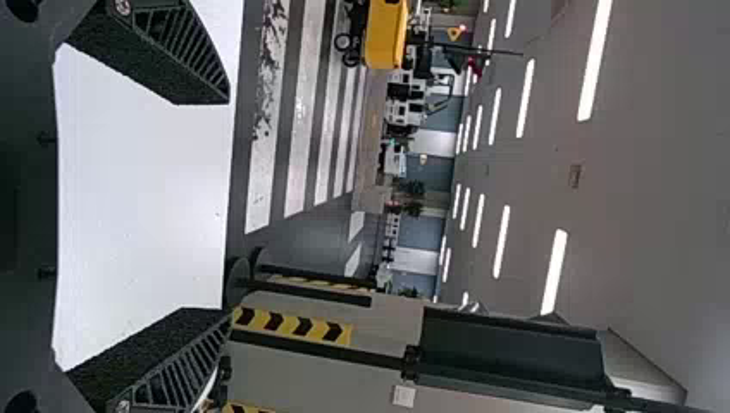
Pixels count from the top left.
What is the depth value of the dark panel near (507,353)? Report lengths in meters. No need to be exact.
1.50
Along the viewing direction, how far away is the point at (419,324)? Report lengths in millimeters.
2528
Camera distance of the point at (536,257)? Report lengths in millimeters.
4643
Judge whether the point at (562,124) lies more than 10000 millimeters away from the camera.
no
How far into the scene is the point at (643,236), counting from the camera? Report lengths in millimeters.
2615
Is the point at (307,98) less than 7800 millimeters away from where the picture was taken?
yes
